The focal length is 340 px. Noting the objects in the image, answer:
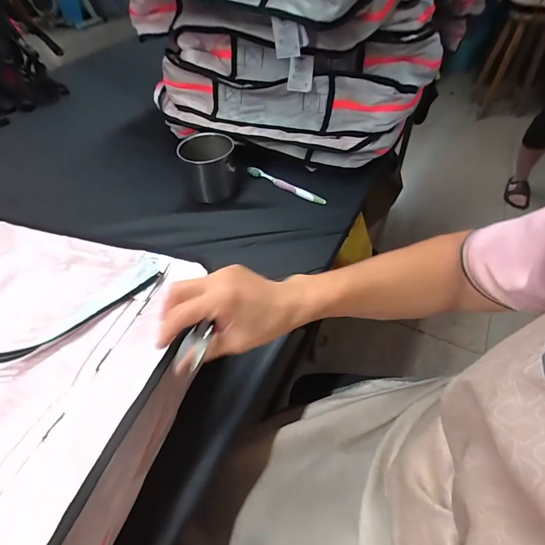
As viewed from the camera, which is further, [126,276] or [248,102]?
[248,102]

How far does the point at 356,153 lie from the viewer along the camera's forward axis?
61.5 cm

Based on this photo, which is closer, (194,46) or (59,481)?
(59,481)

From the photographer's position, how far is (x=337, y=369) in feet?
3.980

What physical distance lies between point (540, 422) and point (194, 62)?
29.48 inches

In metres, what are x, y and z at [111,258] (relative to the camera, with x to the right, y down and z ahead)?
(-0.208, -0.018, 0.433)

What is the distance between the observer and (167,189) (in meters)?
0.764

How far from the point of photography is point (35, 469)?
268mm

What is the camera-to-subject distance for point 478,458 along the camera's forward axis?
9.65 inches

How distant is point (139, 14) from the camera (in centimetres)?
67.9

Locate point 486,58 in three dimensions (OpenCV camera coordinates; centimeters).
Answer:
(139.4, -139.1, 218.4)

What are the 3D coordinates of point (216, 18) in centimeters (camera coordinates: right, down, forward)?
(-9.8, -44.5, 58.6)

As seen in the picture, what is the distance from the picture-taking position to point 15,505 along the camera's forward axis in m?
0.252

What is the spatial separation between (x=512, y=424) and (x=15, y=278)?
536 mm

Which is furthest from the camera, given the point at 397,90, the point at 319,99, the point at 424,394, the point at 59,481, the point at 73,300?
the point at 319,99

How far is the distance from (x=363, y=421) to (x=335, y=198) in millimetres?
381

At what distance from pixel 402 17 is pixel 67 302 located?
0.684 metres

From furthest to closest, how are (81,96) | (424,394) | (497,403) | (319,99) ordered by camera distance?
(81,96)
(319,99)
(424,394)
(497,403)

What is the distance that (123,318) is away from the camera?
0.369m

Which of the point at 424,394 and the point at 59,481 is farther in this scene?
the point at 424,394

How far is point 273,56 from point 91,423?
621 millimetres

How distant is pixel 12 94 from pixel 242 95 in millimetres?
752

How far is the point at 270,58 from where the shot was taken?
0.606m
